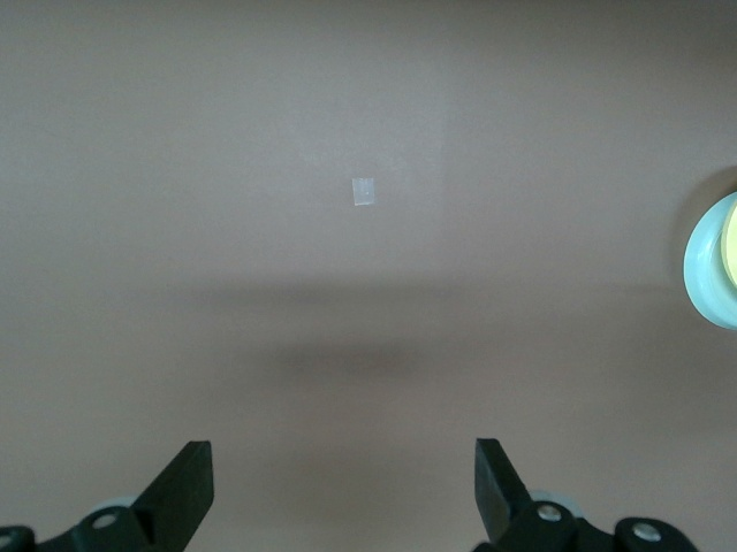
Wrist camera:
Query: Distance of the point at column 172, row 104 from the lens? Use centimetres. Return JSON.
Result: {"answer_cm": 48.6}
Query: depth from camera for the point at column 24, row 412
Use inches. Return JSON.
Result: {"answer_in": 21.0}
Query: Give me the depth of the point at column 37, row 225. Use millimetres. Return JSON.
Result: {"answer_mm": 499}
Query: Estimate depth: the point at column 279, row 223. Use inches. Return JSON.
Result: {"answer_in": 20.2}
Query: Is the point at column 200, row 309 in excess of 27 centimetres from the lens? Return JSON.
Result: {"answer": true}
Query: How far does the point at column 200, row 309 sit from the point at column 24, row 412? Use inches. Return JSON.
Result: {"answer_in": 9.9}
